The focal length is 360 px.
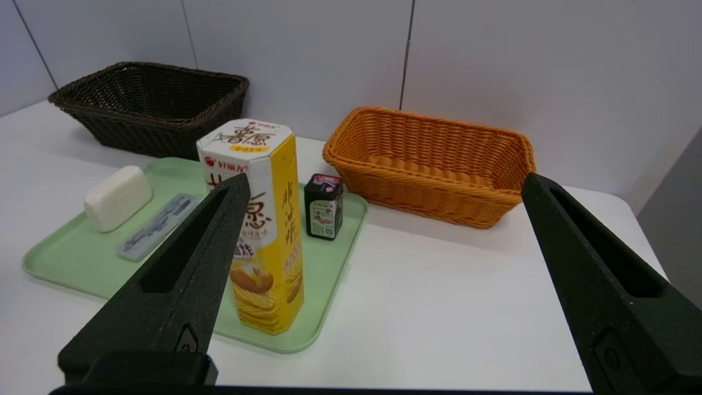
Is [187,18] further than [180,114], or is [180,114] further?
[180,114]

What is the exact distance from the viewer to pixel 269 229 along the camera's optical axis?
0.284 metres

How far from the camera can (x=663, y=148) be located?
0.544m

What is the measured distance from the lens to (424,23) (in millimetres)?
529

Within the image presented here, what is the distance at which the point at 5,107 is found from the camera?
2.429 ft

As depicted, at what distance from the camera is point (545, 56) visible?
51.1cm

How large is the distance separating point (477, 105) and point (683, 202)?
15.37 inches

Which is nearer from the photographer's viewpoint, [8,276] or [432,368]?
[432,368]

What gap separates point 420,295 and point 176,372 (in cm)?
39.0

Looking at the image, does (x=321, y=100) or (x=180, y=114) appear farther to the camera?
(x=180, y=114)

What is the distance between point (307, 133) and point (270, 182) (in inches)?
18.04

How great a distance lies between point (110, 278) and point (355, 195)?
0.332m

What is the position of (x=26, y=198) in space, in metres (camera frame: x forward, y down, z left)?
(0.526, -0.002, 0.488)

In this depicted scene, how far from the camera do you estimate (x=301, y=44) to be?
1.969 ft

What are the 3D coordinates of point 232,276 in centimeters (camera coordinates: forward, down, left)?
(32.9, 7.1, 11.3)

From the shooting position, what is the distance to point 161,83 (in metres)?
0.704

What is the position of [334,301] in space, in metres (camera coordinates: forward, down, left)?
(0.410, 0.117, 0.022)

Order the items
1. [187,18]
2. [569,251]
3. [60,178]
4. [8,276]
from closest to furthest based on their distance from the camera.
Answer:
1. [569,251]
2. [8,276]
3. [60,178]
4. [187,18]

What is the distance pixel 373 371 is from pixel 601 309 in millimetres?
309

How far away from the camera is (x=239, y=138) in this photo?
26.4 cm

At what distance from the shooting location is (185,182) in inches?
22.52

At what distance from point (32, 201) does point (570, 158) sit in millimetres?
844

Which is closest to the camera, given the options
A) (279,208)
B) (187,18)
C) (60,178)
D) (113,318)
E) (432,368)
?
(113,318)
